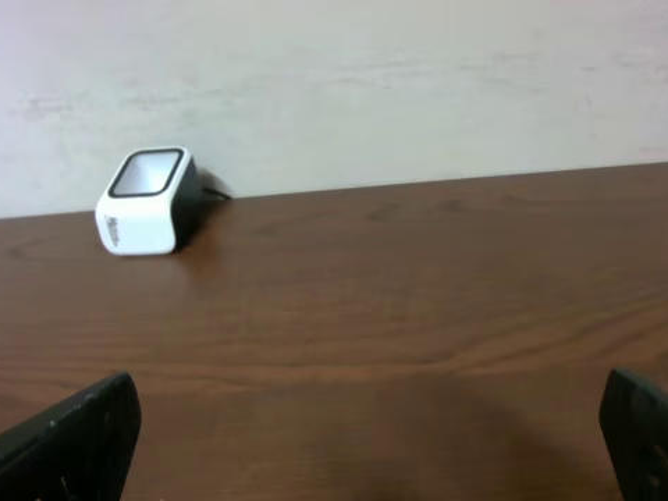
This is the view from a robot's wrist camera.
Nearer to camera: the spot at (39, 107), or the spot at (537, 379)? Answer in a sentence. Answer: The spot at (537, 379) is closer to the camera.
What's the depth of the spot at (590, 135) in this frame? Use inches. Tell me briefly. Answer: 22.1 inches or so.
What's the range from the camera to the spot at (81, 166)? Use inches. Answer in a sentence. Answer: I'd say 24.8 inches.
In this picture, how far from the camera is the spot at (468, 148)? Use inches. Tell me briefly. Answer: Around 22.9 inches.
